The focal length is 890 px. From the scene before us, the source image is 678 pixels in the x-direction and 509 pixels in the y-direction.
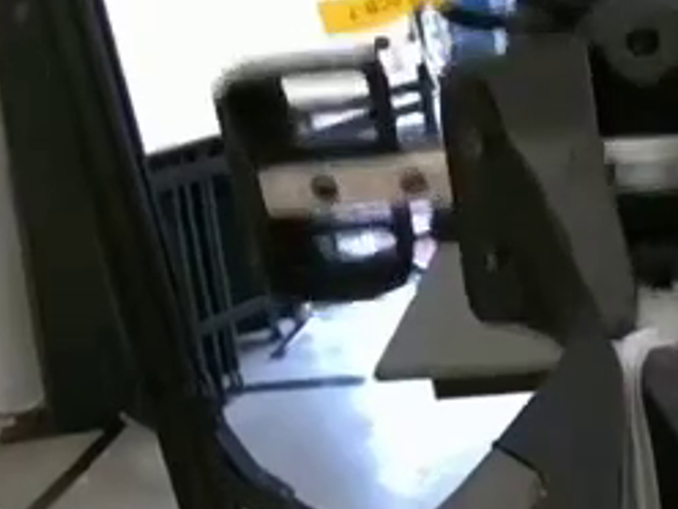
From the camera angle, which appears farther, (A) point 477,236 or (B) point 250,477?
(B) point 250,477

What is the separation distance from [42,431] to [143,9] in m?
1.468

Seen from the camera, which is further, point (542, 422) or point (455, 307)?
point (455, 307)

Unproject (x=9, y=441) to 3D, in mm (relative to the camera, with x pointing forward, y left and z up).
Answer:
(3270, 1052, -616)

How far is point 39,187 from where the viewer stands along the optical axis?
306.2cm

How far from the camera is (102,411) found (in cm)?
321.4

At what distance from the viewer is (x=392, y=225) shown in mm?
202

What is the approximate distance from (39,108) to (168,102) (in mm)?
401

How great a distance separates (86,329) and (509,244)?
3094 mm

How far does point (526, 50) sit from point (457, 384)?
85.5 cm

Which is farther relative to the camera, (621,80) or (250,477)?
(250,477)

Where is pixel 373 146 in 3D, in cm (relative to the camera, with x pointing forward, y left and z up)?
(19.5, -0.8, 2.3)

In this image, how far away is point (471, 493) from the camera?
0.220ft

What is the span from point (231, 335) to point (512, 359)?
2.409 m

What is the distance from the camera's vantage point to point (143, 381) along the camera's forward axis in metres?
0.668

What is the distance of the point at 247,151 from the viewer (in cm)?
20.3

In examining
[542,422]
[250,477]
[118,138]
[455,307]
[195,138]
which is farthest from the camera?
[195,138]

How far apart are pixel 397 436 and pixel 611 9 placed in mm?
2568

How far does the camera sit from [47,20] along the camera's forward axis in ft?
1.955

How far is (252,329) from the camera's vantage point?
361.9cm

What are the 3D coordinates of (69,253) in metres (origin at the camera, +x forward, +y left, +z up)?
(3.073, 0.822, 0.009)

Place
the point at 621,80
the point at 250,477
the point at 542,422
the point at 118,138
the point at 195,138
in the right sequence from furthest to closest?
the point at 195,138, the point at 250,477, the point at 118,138, the point at 621,80, the point at 542,422

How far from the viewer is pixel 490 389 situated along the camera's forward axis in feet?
3.222
